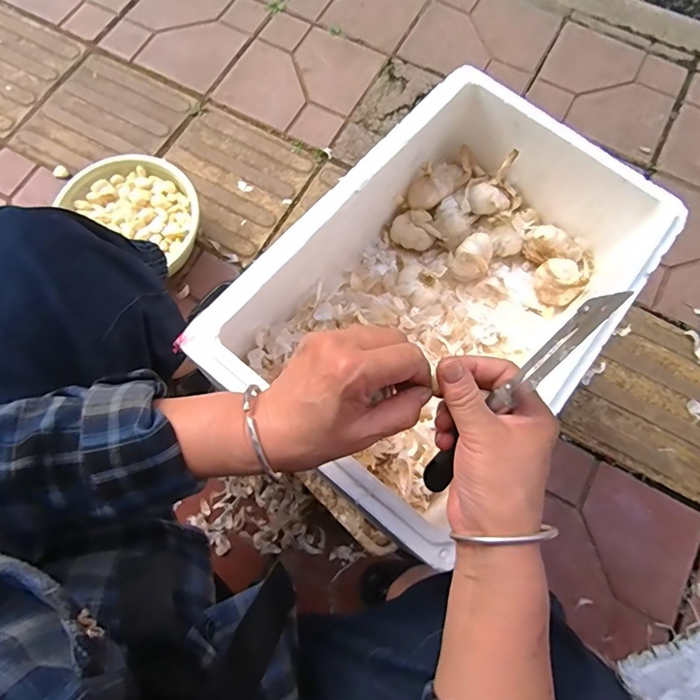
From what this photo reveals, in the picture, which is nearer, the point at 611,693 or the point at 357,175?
the point at 611,693

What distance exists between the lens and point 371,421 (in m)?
0.273

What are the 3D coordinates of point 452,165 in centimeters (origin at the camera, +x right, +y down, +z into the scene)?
(13.1, -23.5, 59.0)

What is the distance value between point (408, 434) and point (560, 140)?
0.353 m

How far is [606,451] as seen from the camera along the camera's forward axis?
804 mm

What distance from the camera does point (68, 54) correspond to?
3.461ft

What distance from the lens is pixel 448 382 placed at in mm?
280

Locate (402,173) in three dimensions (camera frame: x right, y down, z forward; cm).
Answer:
(5.9, -19.7, 51.6)

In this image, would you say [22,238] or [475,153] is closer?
[22,238]

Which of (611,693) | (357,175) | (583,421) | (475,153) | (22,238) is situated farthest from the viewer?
(583,421)

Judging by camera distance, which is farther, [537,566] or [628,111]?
[628,111]

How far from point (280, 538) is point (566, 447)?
20.06 inches

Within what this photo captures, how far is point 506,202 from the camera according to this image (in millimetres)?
560

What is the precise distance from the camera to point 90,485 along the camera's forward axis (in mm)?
272

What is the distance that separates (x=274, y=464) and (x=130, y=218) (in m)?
0.729

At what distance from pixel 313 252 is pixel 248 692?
1.151 ft

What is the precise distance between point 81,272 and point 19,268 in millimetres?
44

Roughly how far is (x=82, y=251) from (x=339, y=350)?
281mm

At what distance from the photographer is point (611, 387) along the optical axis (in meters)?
0.838

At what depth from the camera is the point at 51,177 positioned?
983 millimetres

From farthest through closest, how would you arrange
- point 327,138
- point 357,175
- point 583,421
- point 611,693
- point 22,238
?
point 327,138 → point 583,421 → point 357,175 → point 22,238 → point 611,693

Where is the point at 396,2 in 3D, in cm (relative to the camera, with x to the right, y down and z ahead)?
(11.1, -82.3, 109.3)

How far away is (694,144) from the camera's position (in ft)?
3.242
